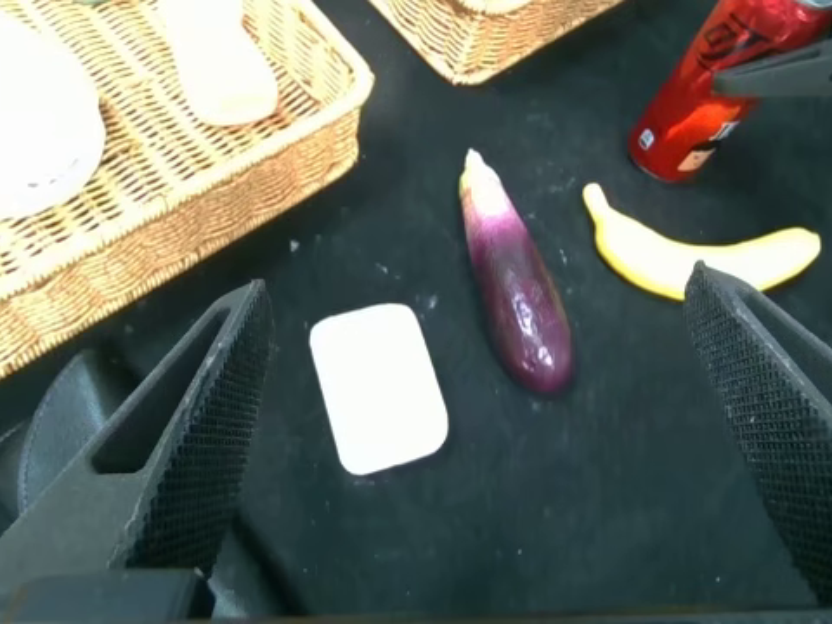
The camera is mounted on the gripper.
Question: Exceeds 5.6 inches in width: the soap bar located at (380, 389)? Answer yes or no.
Answer: no

Question: which is nearer, the banana or the soap bar located at (380, 389)
Answer: The soap bar is nearer.

Question: To pick up the eggplant, how wide is it across, in inches?
Answer: 1.6 inches, roughly.

Question: longest dimension the soap bar located at (380, 389)
In inches, please.
Answer: That's around 3.3 inches.

